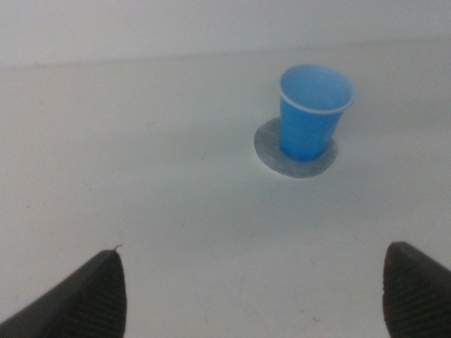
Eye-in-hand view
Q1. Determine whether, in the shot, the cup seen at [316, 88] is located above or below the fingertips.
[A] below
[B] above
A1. [B] above

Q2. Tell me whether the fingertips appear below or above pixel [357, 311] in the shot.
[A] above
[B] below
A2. [A] above

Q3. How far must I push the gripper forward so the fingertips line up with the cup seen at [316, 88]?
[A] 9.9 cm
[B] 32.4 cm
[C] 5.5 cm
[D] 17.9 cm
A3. [B] 32.4 cm

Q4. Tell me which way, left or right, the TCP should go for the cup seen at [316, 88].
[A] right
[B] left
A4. [A] right

